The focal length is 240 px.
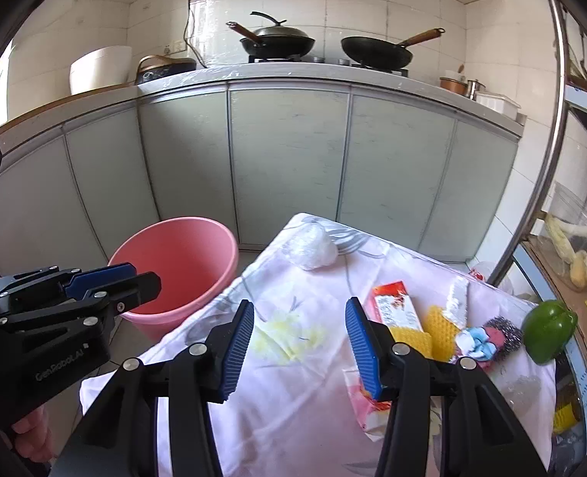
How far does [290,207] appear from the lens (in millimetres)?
886

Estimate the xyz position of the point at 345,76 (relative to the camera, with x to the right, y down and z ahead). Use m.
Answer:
(0.151, -0.491, 0.580)

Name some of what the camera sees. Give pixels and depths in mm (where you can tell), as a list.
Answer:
- metal shelf rack (547,172)
- steel scourer (512,336)
- crumpled white plastic bag (312,246): 297 mm
- green pepper (548,330)
- yellow sponge (439,330): 223 mm
- small colourful wrapper (476,343): 159 mm

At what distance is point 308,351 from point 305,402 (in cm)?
5.6

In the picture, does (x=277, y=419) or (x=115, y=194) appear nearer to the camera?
(x=277, y=419)

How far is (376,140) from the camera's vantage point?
27.75 inches

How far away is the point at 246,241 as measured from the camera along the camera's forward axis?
1001 mm

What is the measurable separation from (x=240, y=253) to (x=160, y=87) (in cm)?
76.4

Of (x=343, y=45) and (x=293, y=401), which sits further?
(x=343, y=45)

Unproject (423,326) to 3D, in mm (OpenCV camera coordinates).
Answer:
(155, 105, 238)

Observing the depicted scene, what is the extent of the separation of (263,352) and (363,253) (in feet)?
0.67

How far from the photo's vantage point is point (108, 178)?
586 mm

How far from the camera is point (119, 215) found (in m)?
0.67

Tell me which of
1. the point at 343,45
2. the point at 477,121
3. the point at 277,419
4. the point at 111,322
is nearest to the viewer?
the point at 111,322

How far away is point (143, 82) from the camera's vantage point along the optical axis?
25.38 inches

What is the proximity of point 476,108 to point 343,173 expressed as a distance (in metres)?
0.58

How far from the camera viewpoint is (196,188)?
2.811ft

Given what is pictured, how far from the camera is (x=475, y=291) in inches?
10.50
